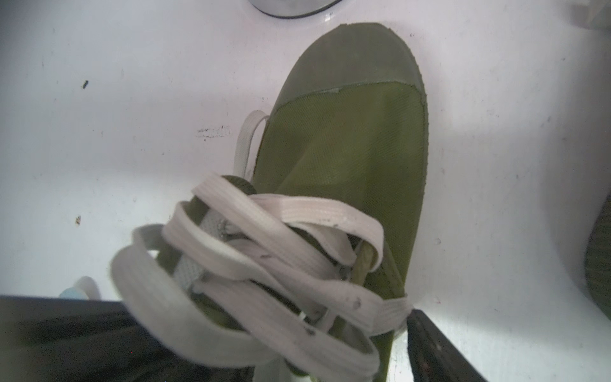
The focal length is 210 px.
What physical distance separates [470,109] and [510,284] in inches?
3.72

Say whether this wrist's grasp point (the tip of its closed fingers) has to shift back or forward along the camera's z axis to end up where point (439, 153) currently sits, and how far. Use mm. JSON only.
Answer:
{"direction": "forward", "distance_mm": 36}

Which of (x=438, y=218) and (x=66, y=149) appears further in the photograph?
(x=66, y=149)

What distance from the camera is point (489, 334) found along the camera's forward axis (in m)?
0.115

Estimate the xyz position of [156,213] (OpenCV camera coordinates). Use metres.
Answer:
(-0.149, 0.015, 0.200)

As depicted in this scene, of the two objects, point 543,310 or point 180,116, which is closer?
point 543,310

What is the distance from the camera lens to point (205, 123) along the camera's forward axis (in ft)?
0.630

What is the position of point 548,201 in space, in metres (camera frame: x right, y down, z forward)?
(0.124, 0.002, 0.113)

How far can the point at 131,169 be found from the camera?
0.217 m

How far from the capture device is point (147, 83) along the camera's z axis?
222mm

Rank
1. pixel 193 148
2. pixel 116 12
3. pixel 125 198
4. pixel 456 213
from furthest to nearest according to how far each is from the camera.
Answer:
pixel 116 12
pixel 125 198
pixel 193 148
pixel 456 213

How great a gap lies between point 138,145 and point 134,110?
3.8cm

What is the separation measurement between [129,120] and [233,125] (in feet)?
0.445

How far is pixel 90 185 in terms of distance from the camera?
23.6cm

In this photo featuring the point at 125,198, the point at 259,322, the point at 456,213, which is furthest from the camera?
the point at 125,198

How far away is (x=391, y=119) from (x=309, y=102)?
0.046 metres

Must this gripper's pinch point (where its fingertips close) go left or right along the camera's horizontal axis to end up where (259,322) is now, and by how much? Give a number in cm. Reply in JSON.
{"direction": "left", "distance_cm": 2.1}

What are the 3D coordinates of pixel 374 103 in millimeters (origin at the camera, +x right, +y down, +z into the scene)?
(30, -43, 108)

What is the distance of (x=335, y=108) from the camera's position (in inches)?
4.43

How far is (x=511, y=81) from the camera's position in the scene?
12.3 centimetres

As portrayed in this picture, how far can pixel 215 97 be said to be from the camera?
0.627 ft

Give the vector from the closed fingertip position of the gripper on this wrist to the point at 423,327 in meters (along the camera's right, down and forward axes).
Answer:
(0.035, -0.006, -0.015)

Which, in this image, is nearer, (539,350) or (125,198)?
(539,350)

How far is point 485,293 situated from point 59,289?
0.398 m

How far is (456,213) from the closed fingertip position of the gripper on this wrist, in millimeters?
94

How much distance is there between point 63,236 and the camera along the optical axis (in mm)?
243

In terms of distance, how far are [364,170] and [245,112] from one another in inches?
4.98
